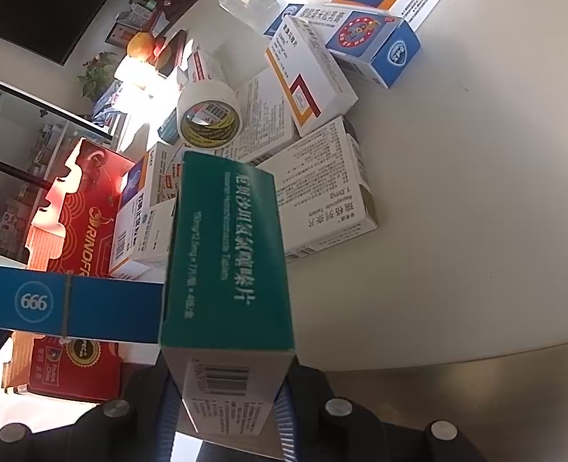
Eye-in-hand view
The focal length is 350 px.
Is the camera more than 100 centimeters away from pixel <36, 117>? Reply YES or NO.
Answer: YES.
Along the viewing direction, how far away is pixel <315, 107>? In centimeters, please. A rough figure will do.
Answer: The camera is 20 centimeters from pixel <315, 107>.
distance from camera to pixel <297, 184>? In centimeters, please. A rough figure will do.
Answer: Its depth is about 21 centimeters.
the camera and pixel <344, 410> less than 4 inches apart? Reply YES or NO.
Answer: YES.
